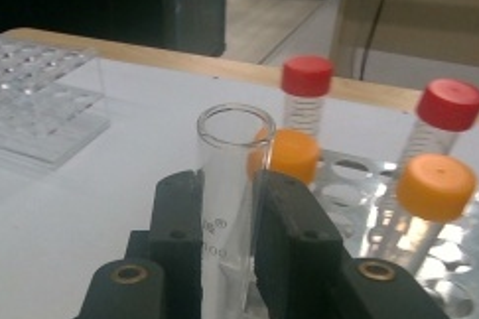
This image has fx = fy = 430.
<question>For someone being photographed and looking back at this camera, is the red cap @ (450, 103) on their right or left?</question>
<answer>left</answer>
<question>Where, right or left, would the red cap @ (450, 103) be in a top-bottom flipped copy of the picture?</question>
<answer>right</answer>
<question>Which half of the photo should I crop off to remove the orange cap @ (436, 188), right or left?</question>
<answer>right</answer>
